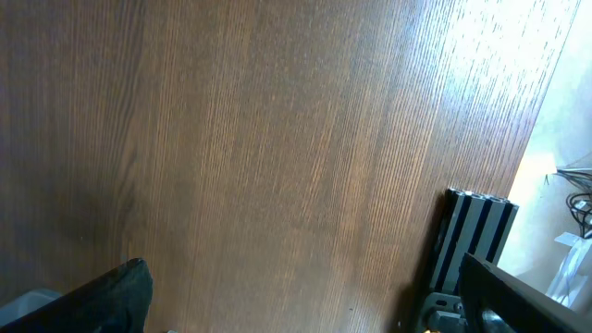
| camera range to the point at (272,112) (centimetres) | 29.5 |
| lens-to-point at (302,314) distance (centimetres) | 34.5 |
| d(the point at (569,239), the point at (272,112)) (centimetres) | 33.3 |
